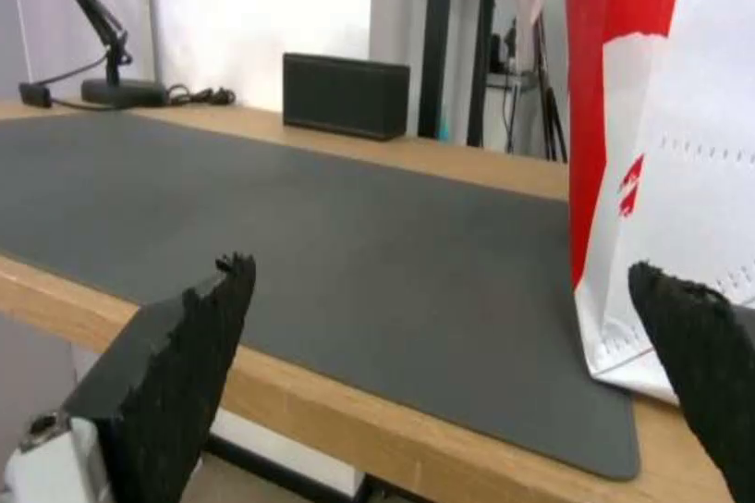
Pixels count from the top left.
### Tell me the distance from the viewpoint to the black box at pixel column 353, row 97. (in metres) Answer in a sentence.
From the lens, the black box at pixel column 353, row 97 is about 0.775 m away.

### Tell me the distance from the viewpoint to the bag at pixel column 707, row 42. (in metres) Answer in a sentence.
From the lens, the bag at pixel column 707, row 42 is about 0.201 m away.

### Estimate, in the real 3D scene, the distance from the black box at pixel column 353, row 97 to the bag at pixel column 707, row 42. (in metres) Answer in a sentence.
The Euclidean distance from the black box at pixel column 353, row 97 to the bag at pixel column 707, row 42 measures 0.634 m.

